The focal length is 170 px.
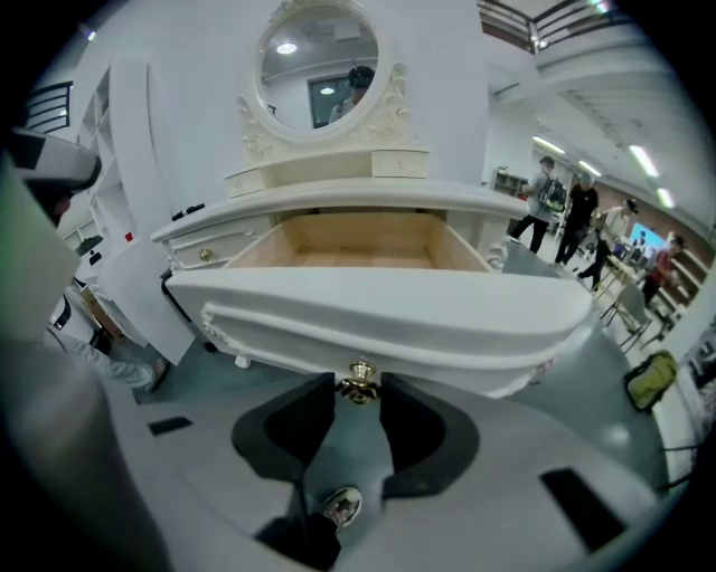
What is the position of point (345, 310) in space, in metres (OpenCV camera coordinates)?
(-0.008, 0.012, 0.091)

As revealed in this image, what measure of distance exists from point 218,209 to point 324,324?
35.9 cm

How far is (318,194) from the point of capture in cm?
24.0

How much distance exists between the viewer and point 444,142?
0.46 meters

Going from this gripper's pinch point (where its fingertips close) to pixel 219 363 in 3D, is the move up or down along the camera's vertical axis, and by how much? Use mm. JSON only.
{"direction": "down", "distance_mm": 380}

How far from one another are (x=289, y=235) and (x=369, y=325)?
0.31 meters

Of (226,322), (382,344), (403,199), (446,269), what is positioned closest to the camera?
(382,344)

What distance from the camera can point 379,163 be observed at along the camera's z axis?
1.405ft

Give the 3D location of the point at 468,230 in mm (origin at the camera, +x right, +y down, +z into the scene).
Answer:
(213, -111, 287)

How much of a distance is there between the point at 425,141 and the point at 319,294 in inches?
27.18

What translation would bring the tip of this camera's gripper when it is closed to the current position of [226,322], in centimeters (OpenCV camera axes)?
(-10.7, -2.3, 1.6)

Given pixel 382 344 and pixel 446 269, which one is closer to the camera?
pixel 382 344

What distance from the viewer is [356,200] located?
0.775 ft

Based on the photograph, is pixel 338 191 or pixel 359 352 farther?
pixel 338 191

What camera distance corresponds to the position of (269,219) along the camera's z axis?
11.73 inches

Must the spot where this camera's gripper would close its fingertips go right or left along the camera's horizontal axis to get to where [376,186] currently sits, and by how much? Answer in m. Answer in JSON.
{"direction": "right", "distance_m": 0.032}

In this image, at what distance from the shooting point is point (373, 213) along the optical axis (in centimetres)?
31.9

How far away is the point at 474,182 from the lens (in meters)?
0.54

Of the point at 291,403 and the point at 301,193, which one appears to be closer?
the point at 291,403

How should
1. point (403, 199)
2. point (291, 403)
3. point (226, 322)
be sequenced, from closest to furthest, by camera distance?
point (291, 403), point (226, 322), point (403, 199)

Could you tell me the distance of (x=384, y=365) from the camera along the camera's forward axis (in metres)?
0.10

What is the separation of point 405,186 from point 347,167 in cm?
40.9

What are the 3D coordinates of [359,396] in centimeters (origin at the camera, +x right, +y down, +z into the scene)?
(0.0, 6.9, 9.7)

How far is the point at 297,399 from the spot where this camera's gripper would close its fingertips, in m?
0.05

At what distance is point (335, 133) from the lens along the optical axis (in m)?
0.45

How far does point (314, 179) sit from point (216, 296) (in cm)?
59.1

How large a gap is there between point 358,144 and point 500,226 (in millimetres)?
514
